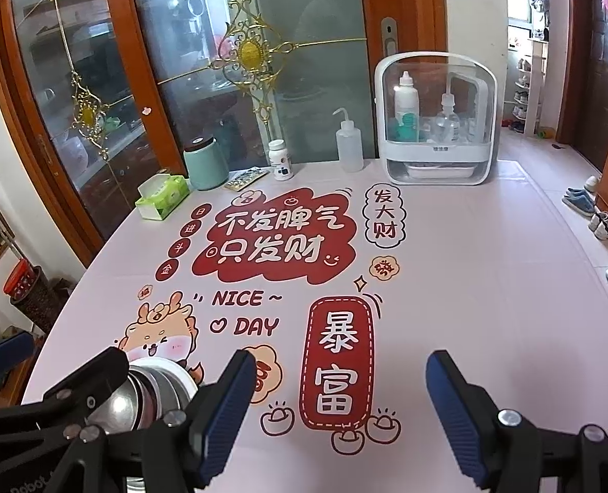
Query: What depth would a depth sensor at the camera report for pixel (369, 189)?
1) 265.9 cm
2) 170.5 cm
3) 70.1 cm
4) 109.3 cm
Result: 3
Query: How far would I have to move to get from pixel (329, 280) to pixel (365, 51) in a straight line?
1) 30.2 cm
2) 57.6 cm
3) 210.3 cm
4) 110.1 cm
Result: 2
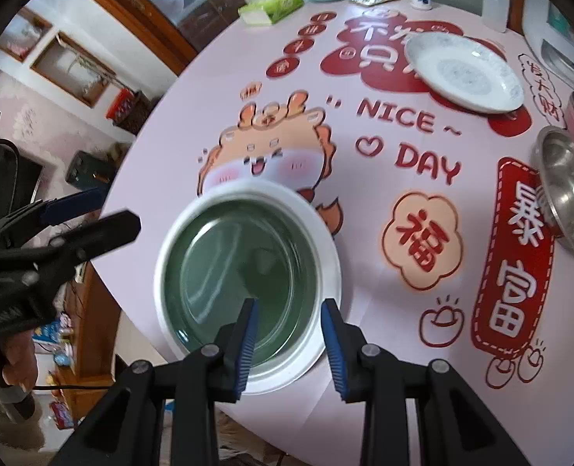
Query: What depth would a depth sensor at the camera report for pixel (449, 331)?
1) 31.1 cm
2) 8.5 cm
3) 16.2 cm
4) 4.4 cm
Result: 3
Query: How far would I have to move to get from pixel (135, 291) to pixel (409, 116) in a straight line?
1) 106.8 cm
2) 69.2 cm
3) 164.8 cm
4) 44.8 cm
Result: 4
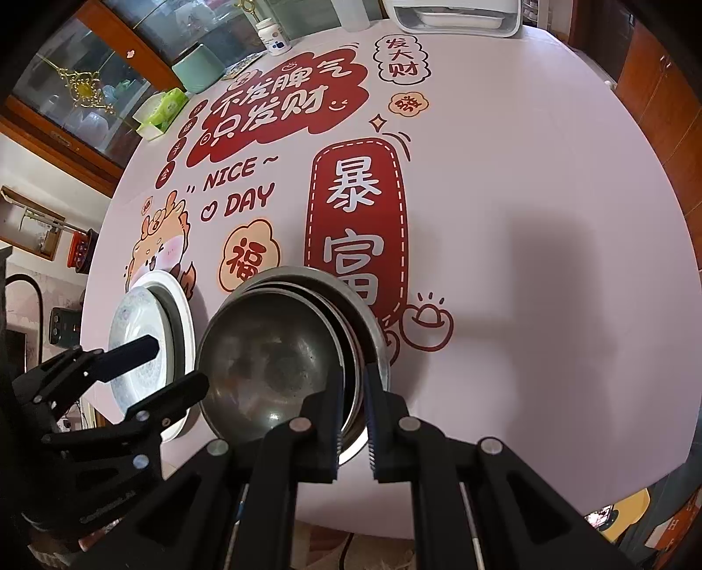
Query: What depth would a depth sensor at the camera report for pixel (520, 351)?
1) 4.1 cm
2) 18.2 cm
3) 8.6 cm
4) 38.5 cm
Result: 2
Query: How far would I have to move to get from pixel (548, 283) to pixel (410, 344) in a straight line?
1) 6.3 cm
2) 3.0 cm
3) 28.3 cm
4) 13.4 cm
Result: 4
